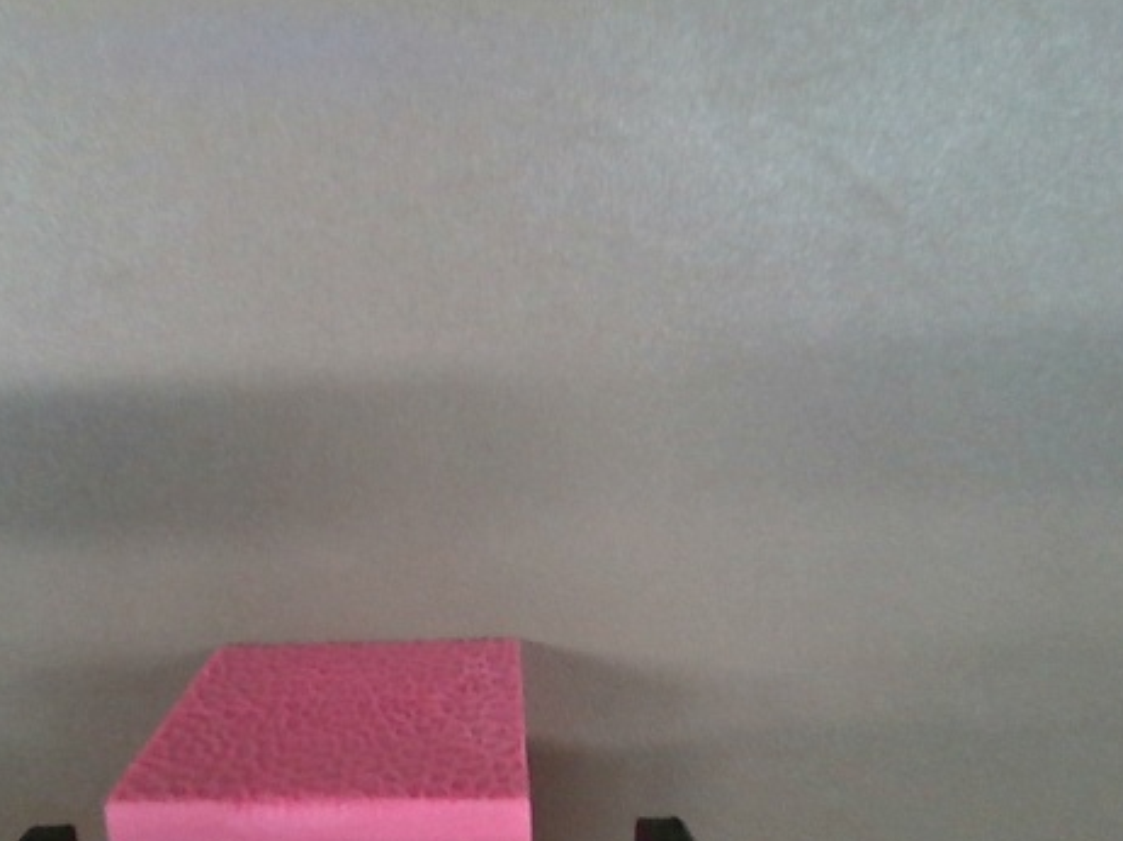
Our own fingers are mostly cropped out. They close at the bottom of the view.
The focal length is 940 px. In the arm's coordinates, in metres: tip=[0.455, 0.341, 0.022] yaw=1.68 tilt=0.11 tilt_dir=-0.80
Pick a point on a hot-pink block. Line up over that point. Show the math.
Hot-pink block: at (317, 825)
Going straight down, the gripper lands at: (361, 832)
Gap right in the image ≈ -0.001 m
Gap up in the image ≈ 0.021 m
Image right, in the arm's axes = (cos(yaw), sin(yaw)) = (cos(1.68), sin(1.68)) = (-0.109, 0.994)
Image up, in the arm's axes = (-sin(yaw), cos(yaw)) = (-0.994, -0.109)
Move = gap right × image right + gap up × image up = -0.001 × (-0.109, 0.994) + 0.021 × (-0.994, -0.109) = (-0.021, -0.003) m
New position = tip + move = (0.455, 0.341) + (-0.021, -0.003) = (0.434, 0.338) m
Distance to move = √((-0.021)² + (-0.003)²) = 0.021 m
Lined up to begin with (within 0.02 m)? 0.021 ≥ 0.02, so no
